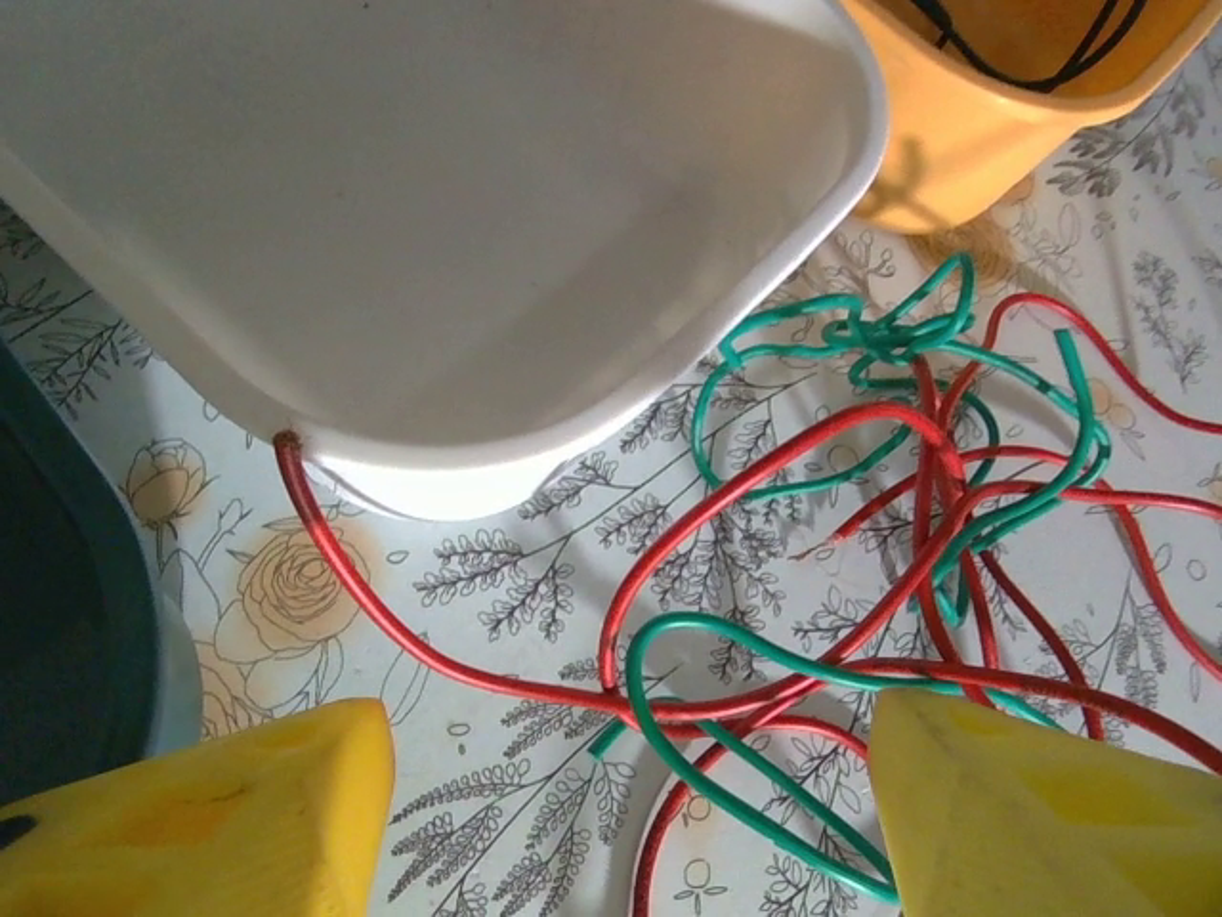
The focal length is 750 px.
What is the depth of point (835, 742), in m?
0.173
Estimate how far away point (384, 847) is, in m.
0.147
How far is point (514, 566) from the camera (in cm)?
17.3
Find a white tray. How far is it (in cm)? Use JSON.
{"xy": [422, 234], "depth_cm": 19.8}
